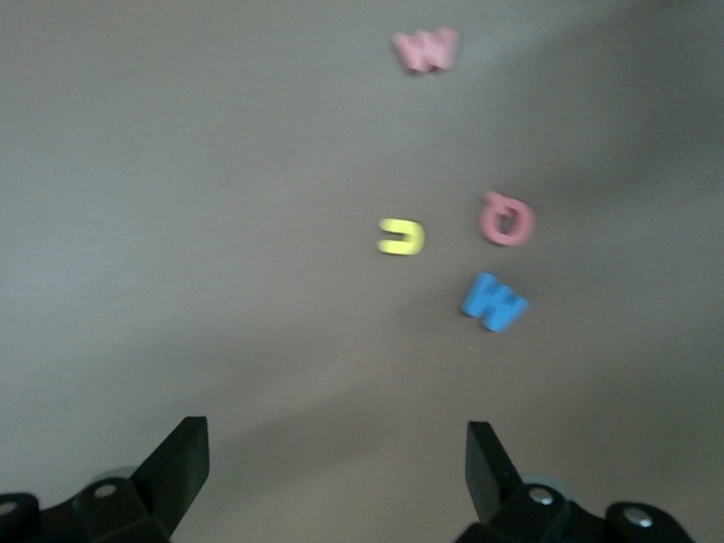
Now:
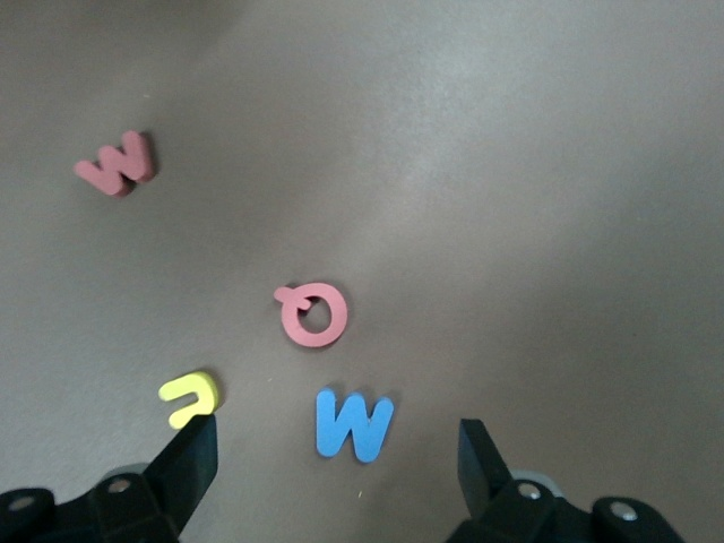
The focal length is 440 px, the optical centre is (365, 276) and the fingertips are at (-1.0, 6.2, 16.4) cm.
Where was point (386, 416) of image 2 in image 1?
[521, 310]
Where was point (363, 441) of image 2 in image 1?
[497, 317]
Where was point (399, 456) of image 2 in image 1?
[516, 337]
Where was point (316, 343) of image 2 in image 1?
[496, 239]
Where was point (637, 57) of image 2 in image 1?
out of view
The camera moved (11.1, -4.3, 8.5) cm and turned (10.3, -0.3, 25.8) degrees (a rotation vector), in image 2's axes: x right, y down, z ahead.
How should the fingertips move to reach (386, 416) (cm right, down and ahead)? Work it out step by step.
Match in image 1: (521, 310)
Lens distortion: small
Corrected for the turn = (521, 310) rotated by (-10.3, 0.3, -25.8) degrees = (543, 315)
Parallax in x = 543 − 386 = 157 px
Pixels from centre = 543 − 365 = 178 px
Depth = (focal length × move right − pixels from centre × move ahead) ÷ parallax = (440 × 11.1 − 178 × 8.5) ÷ 157 = (4884 − 1513) ÷ 157 = 3371 ÷ 157 = 21.5 cm
Right of the camera = (x − centre x) × depth ÷ focal length = (386 − 365) × 21.5 ÷ 440 = 1.0 cm
Down from the camera = (y − centre y) × depth ÷ focal length = (416 − 276) × 21.5 ÷ 440 = 6.8 cm
From the fingertips = (right, down, depth) − fingertips = (1.0, 6.8, 21.5) − (-1.0, 6.2, 16.4) = (2.0, 0.6, 5.1) cm
Between the fingers? no
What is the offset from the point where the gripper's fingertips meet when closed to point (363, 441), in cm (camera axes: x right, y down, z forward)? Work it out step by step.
Match in image 1: (497, 317)
Lens distortion: small
Corrected for the turn = (497, 317) rotated by (-10.3, 0.3, -25.8) degrees = (525, 332)
Parallax in x = 525 − 363 = 162 px
Pixels from centre = 525 − 365 = 160 px
Depth = (focal length × move right − pixels from centre × move ahead) ÷ parallax = (440 × 11.1 − 160 × 8.5) ÷ 162 = (4884 − 1360) ÷ 162 = 3524 ÷ 162 = 21.8 cm
Right of the camera = (x − centre x) × depth ÷ focal length = (363 − 365) × 21.8 ÷ 440 = -0.1 cm
Down from the camera = (y − centre y) × depth ÷ focal length = (441 − 276) × 21.8 ÷ 440 = 8.2 cm
From the fingertips = (right, down, depth) − fingertips = (-0.1, 8.2, 21.8) − (-1.0, 6.2, 16.4) = (0.9, 2.0, 5.4) cm
Between the fingers? no
